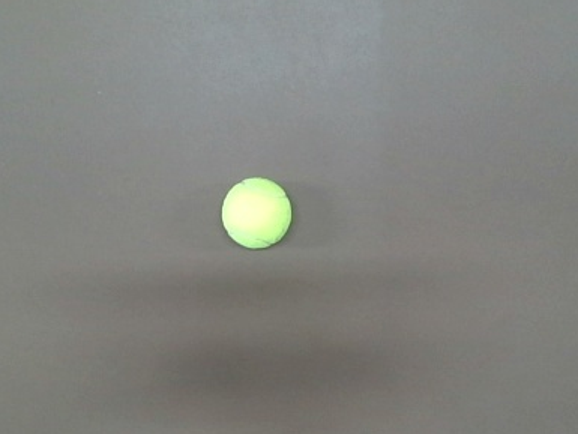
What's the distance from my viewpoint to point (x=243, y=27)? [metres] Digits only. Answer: 0.559
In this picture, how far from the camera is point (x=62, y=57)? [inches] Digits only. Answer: 22.0
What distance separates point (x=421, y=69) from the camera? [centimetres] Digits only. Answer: 56.6
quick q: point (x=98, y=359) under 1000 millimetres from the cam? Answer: yes
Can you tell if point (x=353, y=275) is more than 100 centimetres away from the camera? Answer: no
